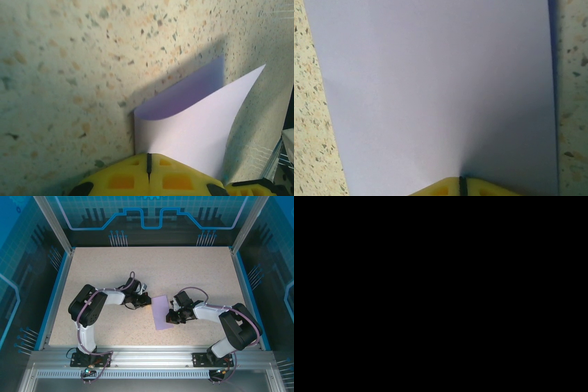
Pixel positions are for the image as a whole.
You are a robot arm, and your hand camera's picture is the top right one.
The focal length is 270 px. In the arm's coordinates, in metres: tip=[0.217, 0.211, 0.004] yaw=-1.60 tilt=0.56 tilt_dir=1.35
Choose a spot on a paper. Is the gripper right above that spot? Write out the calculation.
Paper: at (433, 61)
Going straight down, the gripper lands at: (466, 191)
Gap right in the image ≈ -0.011 m
Gap up in the image ≈ 0.045 m
Image right, in the arm's axes = (cos(yaw), sin(yaw)) = (cos(-1.60), sin(-1.60)) = (-0.029, -1.000)
Image up, in the arm's axes = (-sin(yaw), cos(yaw)) = (1.000, -0.029)
Move = gap right × image right + gap up × image up = -0.011 × (-0.029, -1.000) + 0.045 × (1.000, -0.029) = (0.045, 0.010) m
New position = tip + move = (0.217, 0.211) + (0.045, 0.010) = (0.262, 0.221) m
Length of the move = √(0.045² + 0.010²) = 0.046 m
Lined up (within 0.02 m)? 0.046 ≥ 0.02, so no
